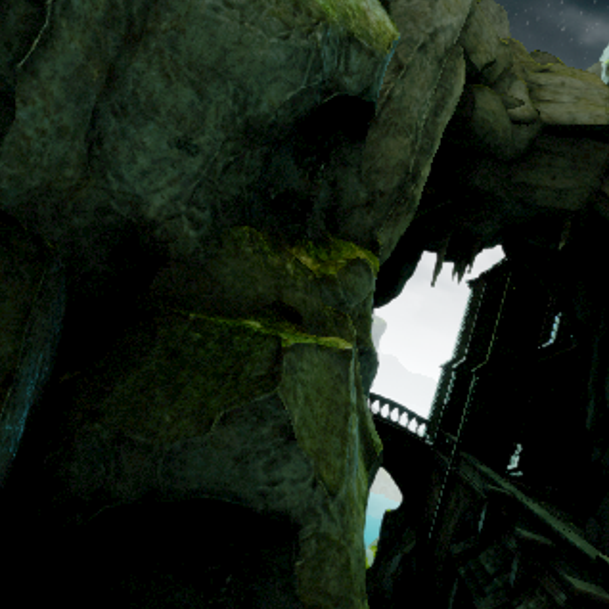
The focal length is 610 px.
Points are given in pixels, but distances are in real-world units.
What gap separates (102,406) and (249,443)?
1.01m

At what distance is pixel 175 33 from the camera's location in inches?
180

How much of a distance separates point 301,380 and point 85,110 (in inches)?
96.5

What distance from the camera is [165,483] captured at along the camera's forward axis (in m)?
3.94

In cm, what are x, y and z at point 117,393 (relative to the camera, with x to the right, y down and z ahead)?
(-121, 55, 432)

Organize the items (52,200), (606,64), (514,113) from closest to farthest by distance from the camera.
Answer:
(52,200) → (514,113) → (606,64)

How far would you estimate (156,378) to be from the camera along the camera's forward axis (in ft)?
14.3

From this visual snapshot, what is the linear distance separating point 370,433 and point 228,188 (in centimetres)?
266

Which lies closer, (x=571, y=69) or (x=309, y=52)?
(x=309, y=52)

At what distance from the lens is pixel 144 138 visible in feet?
15.6

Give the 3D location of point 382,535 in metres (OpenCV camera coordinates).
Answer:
(4.58, 12.72, 36.58)

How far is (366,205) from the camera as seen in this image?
24.4 feet

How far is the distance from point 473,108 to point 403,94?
973 cm

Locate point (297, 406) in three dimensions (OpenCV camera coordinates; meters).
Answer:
(-0.02, 0.65, 4.26)

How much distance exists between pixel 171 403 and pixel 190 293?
4.07 ft

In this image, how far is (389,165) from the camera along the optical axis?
924cm

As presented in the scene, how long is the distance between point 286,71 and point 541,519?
18.9m

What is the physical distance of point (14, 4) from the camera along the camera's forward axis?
3843 millimetres

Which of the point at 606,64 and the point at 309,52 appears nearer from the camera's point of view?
the point at 309,52

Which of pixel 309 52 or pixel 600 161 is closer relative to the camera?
pixel 309 52

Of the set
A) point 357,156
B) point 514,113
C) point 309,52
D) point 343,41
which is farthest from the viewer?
point 514,113

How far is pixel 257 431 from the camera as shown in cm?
406

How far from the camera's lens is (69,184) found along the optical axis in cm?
448
